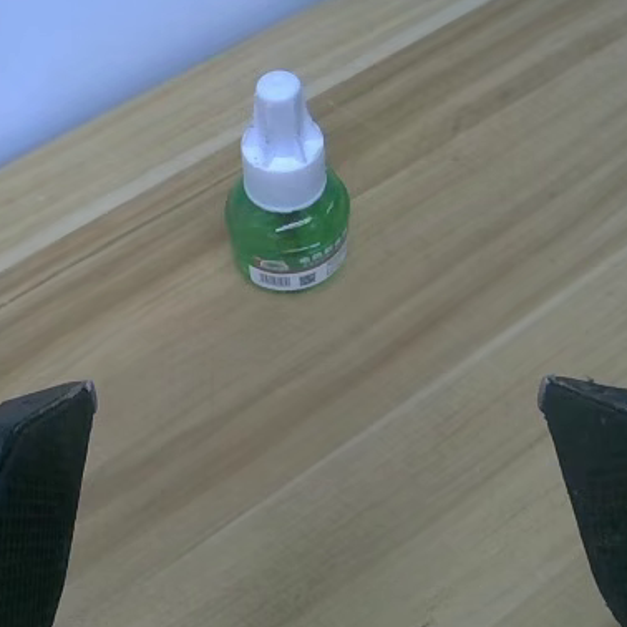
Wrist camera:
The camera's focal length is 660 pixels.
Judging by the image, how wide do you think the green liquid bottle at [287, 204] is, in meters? 0.036
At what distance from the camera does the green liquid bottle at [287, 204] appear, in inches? 8.3
